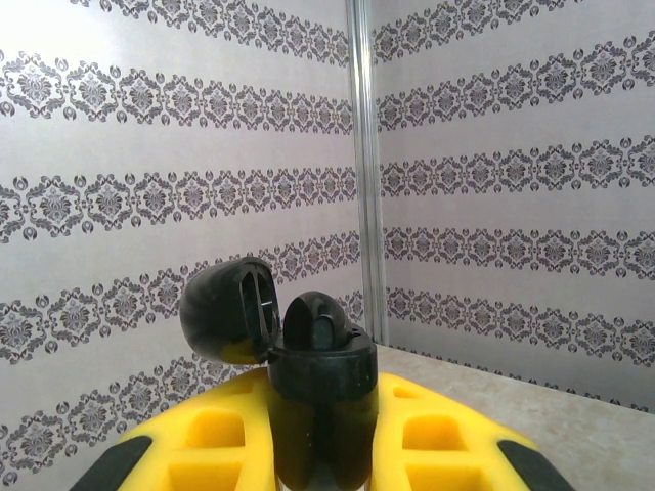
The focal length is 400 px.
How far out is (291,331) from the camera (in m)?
0.076

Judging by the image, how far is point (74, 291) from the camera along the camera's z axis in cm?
48.3

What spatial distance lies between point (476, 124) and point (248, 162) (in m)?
0.401

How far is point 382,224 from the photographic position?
0.872 metres

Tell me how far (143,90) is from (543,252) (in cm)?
65.5

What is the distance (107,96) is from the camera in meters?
0.500

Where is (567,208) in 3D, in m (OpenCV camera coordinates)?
(0.387, -0.064, 0.626)

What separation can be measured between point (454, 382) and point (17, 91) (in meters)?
0.717

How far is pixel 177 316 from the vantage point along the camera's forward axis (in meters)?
0.583

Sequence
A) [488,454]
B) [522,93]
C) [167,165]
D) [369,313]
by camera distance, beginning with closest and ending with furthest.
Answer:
[488,454], [167,165], [522,93], [369,313]

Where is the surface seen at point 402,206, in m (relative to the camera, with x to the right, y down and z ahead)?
(0.169, -0.088, 0.831)

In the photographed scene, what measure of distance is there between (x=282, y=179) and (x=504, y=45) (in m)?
0.425

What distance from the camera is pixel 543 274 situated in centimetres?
66.6

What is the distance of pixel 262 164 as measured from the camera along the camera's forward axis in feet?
2.233

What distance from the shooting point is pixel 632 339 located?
1.952ft

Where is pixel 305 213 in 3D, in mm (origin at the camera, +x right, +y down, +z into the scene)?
(-28, -67, 760)

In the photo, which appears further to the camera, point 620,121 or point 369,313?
point 369,313

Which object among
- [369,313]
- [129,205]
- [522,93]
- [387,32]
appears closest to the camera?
[129,205]

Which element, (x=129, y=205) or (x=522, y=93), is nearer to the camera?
(x=129, y=205)

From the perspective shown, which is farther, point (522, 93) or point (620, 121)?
point (522, 93)

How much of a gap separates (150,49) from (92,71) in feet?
0.285

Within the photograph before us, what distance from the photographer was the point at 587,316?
631 mm

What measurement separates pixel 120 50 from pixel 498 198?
24.35 inches
